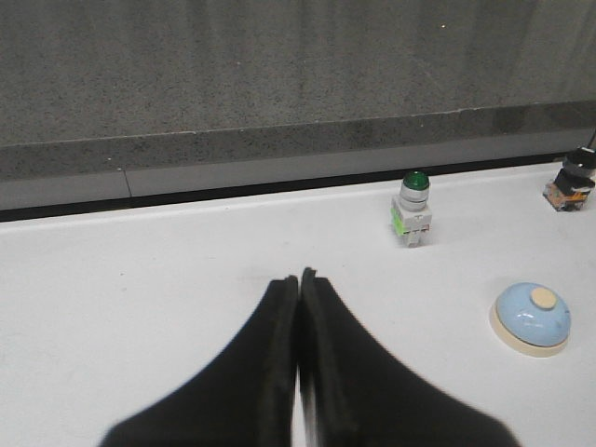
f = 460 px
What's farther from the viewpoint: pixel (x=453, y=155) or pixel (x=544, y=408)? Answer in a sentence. That's pixel (x=453, y=155).
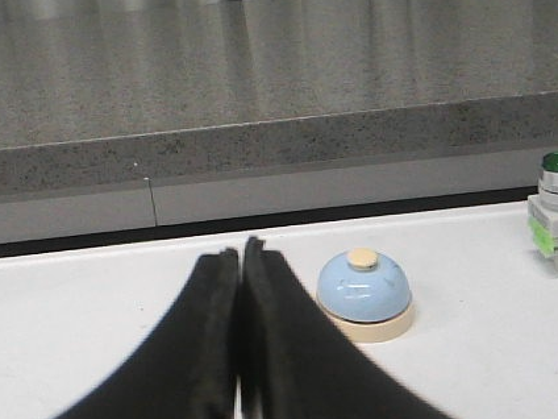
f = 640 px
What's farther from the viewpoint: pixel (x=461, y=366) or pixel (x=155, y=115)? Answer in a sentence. That's pixel (x=155, y=115).
